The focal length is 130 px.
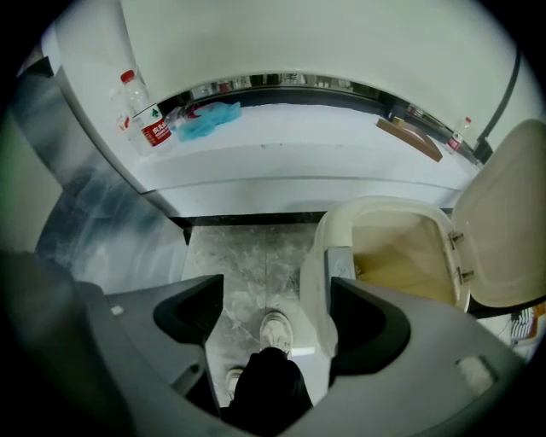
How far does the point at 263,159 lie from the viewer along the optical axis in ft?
0.908

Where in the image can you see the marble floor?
[247,257]

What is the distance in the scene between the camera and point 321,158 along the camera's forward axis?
0.903ft

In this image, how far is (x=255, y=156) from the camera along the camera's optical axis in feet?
0.886

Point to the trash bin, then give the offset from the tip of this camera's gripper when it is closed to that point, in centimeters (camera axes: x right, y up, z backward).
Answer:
(374, 208), offset (14.6, 6.3, -4.6)

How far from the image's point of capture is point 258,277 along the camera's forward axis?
0.462 metres

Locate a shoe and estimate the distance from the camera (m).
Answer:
(275, 332), 0.324 m

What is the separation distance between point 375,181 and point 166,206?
0.746 metres

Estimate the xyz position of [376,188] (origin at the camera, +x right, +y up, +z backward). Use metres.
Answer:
(0.340, 0.093, -0.358)

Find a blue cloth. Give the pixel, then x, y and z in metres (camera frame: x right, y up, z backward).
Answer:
(208, 119), at (-0.184, 0.271, -0.286)

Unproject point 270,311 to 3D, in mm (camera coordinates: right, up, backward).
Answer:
(-16, -343, -398)

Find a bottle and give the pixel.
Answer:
[153,128]

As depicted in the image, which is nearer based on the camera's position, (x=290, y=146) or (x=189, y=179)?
(x=290, y=146)

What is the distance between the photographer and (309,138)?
25.2 cm

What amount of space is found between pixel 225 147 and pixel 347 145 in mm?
268

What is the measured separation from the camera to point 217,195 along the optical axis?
385 mm

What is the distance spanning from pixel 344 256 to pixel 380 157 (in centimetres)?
31.0

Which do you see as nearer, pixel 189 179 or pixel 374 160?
pixel 374 160

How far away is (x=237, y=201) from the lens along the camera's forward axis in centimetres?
41.2

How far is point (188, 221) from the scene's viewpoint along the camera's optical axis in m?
0.539

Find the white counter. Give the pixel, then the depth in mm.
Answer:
(281, 159), 278 mm

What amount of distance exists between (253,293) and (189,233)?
1.337ft

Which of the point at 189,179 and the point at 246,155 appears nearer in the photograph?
the point at 246,155
